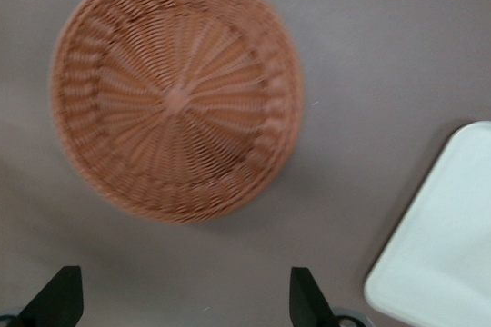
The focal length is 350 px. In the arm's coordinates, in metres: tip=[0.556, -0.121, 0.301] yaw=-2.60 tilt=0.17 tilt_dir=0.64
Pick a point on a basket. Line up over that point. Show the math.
Basket: at (177, 76)
Spot straight below the gripper: (242, 159)
Gap right in the image ≈ -0.080 m
Gap up in the image ≈ 0.102 m
Image right, in the arm's axes = (cos(yaw), sin(yaw)) = (cos(-2.60), sin(-2.60)) = (-0.857, -0.516)
Image up, in the arm's axes = (-sin(yaw), cos(yaw)) = (0.516, -0.857)
Move = gap right · image right + gap up · image up = -0.080 · (-0.857, -0.516) + 0.102 · (0.516, -0.857) = (0.121, -0.046) m
Target = tip + move = (0.556, -0.121) + (0.121, -0.046) = (0.677, -0.167) m
Length of the move = √(0.121² + (-0.046)²) = 0.129 m
Lined up before moving (within 0.02 m)? 0.129 ≥ 0.02, so no
